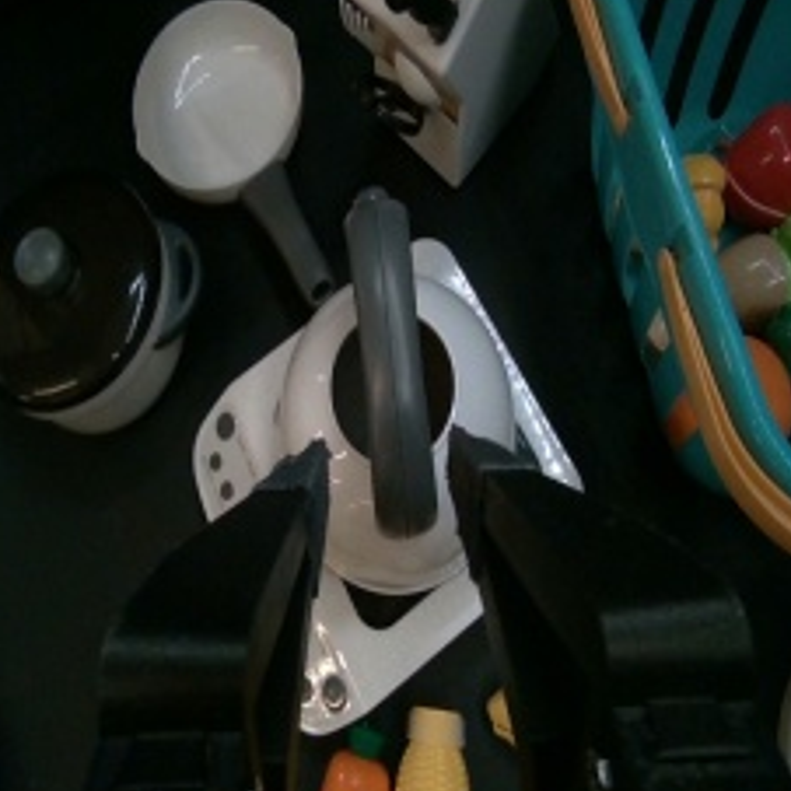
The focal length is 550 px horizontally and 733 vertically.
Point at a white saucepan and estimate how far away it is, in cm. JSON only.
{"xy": [225, 92], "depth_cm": 40.1}
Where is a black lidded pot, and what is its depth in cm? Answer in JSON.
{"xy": [61, 302], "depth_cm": 29.9}
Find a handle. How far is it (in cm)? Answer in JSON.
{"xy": [376, 337], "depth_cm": 19.7}
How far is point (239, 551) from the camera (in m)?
0.092
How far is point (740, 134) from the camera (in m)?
0.364
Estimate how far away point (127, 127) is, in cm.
41.6
